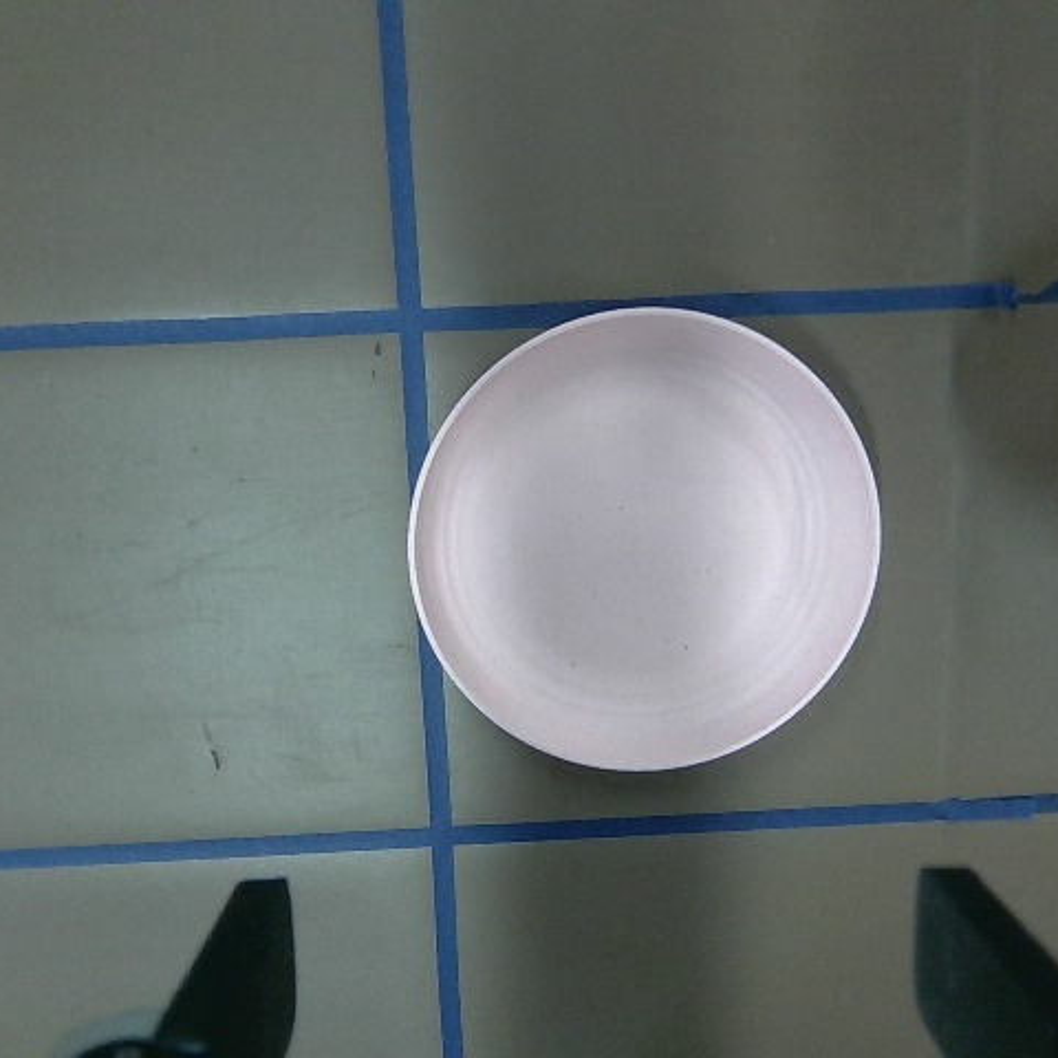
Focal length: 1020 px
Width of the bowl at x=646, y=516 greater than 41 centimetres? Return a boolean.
False
